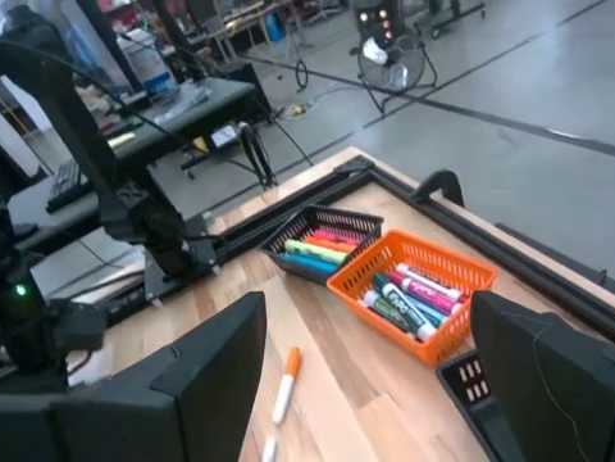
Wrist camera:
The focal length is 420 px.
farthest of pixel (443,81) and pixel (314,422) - pixel (443,81)
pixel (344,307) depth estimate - 51.4 cm
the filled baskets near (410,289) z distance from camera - 46.0 cm
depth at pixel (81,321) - 54.4 cm
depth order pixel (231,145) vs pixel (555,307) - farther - pixel (231,145)
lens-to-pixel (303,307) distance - 54.2 cm
